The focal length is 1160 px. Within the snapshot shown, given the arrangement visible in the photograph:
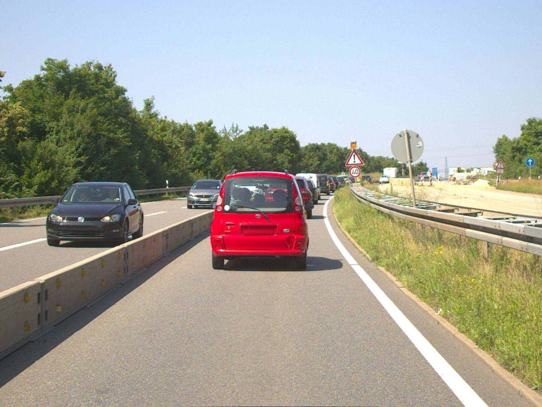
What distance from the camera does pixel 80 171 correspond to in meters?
63.2

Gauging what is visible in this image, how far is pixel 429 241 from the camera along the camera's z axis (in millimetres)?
21677

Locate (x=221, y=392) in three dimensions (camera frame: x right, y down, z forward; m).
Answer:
(-0.35, 1.34, 8.28)

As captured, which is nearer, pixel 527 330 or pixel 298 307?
pixel 527 330

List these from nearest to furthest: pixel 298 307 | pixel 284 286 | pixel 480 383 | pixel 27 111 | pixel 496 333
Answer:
pixel 480 383
pixel 496 333
pixel 298 307
pixel 284 286
pixel 27 111

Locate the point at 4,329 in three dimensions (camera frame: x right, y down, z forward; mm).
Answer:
(-2162, 1016, 9454)

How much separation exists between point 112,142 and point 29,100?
960 cm

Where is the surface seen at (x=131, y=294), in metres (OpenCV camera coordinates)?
(-1.83, 1.19, 15.29)

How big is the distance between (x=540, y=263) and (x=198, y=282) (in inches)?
209

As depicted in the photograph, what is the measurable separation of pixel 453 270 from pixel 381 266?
480 cm

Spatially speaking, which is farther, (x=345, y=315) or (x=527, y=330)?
(x=345, y=315)

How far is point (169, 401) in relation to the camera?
813 centimetres

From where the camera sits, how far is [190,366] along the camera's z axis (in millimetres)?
9617

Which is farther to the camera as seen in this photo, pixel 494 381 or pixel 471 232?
pixel 471 232

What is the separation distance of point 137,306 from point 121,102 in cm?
6218

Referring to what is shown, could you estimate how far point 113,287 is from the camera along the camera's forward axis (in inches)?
581

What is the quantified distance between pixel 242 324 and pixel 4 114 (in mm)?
49820

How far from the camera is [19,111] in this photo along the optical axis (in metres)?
61.3

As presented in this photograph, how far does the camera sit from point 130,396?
823 centimetres

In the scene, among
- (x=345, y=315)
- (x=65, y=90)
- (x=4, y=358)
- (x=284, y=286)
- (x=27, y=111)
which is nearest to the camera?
(x=4, y=358)

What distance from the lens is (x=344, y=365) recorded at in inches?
383

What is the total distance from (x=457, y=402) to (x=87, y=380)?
285 centimetres

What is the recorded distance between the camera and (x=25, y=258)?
21.6m
